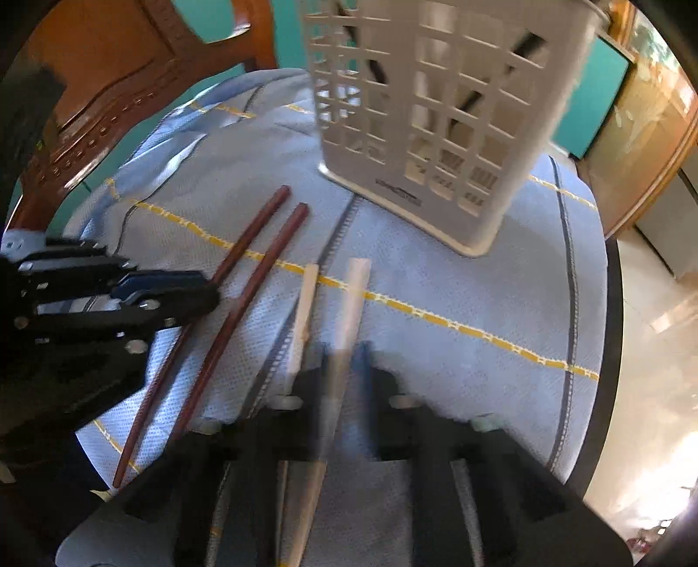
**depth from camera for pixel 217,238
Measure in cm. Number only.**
16.1

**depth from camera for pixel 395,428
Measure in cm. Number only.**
7.3

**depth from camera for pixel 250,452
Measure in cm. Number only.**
6.1

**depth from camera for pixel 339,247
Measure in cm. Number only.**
15.9

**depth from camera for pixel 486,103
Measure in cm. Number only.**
7.8

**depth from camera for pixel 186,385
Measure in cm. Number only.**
12.0

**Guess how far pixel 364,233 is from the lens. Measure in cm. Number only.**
16.3

